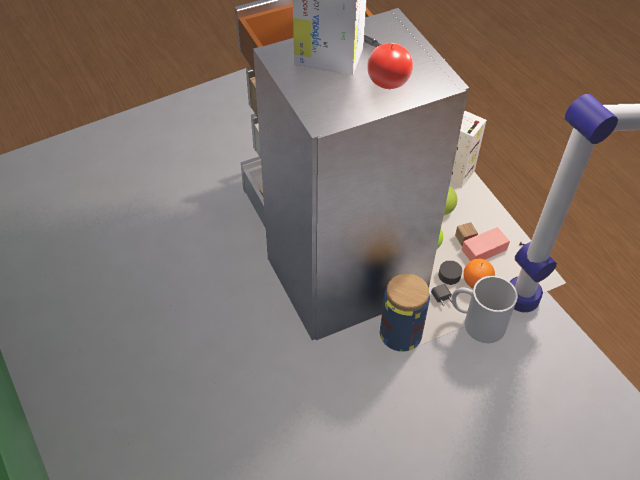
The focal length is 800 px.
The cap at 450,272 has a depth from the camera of 1.63 metres.
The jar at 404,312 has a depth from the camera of 1.44 metres.
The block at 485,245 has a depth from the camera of 1.67 metres.
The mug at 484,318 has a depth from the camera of 1.49 metres.
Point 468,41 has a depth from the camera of 3.44 metres.
